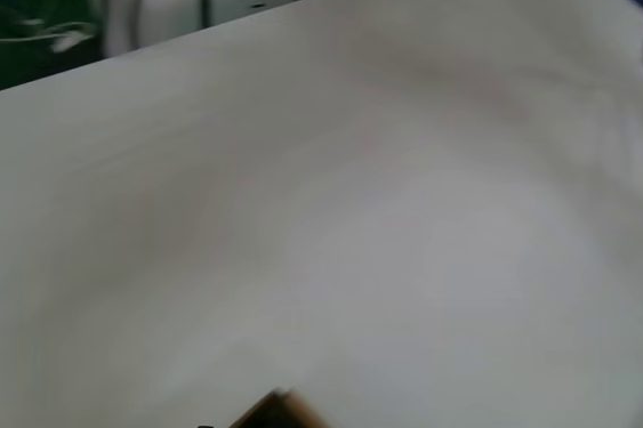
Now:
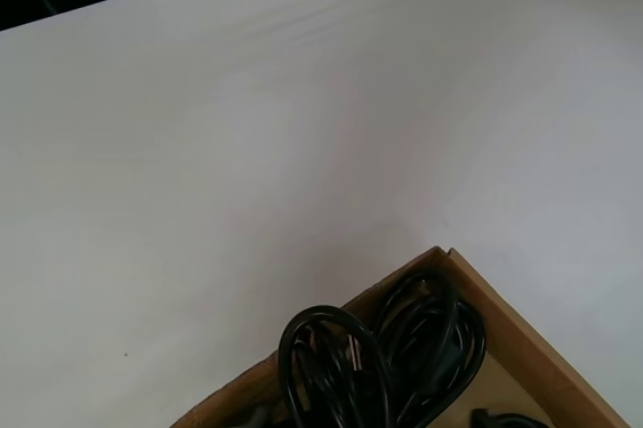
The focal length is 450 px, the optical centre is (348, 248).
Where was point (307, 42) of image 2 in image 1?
[153, 156]
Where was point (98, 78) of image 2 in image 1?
out of view
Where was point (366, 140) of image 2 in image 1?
[215, 260]
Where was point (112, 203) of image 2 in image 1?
out of view
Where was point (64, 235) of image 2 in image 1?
out of view
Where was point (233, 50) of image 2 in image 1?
[71, 170]
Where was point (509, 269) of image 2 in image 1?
[357, 380]
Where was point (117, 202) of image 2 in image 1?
out of view
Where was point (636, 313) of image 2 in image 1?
[471, 405]
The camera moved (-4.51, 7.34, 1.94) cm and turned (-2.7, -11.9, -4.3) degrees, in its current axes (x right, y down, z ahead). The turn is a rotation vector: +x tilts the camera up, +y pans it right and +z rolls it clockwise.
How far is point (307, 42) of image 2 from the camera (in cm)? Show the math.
In image 1: (153, 156)
Lens distortion: small
Corrected for the turn = (153, 156) rotated by (2.7, 11.9, 4.3) degrees = (262, 130)
Shift in y = 130 - 42 = 88 px
Pixels from centre = 130 - 248 = -118 px
Depth = (focal length * move down - pixels from centre * move ahead) / shift = (450 * 7.34 - (-118) * 1.94) / 88 = (3303 - (-228.92)) / 88 = 3531.92 / 88 = 40.1 cm
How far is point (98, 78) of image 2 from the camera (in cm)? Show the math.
In image 1: out of view, so can't triangulate
Depth by eye: about 36.2 cm
